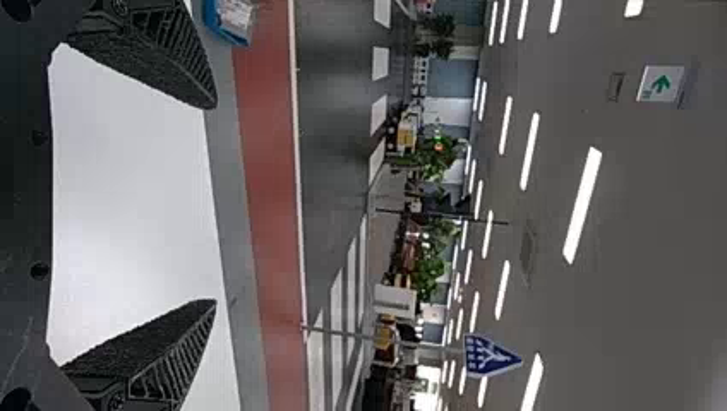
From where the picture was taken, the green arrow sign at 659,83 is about 95.8in away.
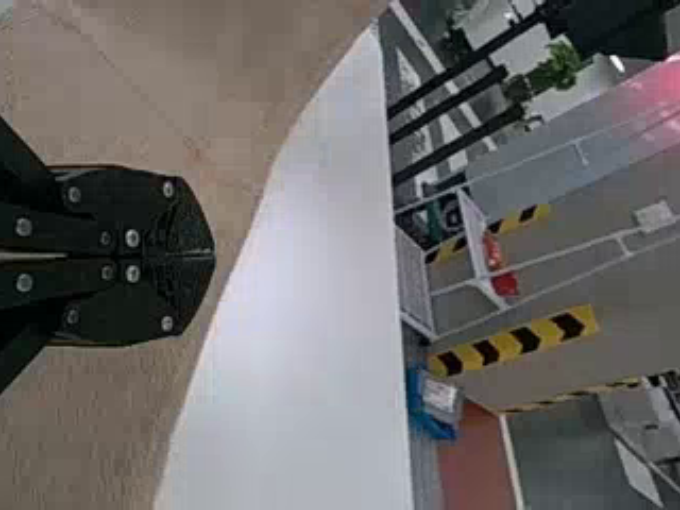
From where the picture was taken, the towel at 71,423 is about 8.3in away.
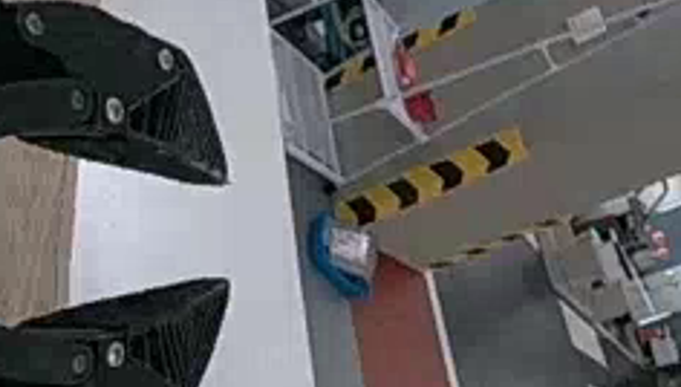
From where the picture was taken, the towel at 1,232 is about 12.7in away.
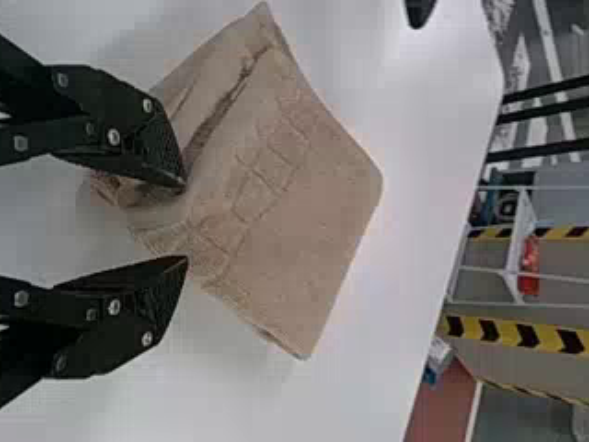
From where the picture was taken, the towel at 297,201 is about 11.6in away.
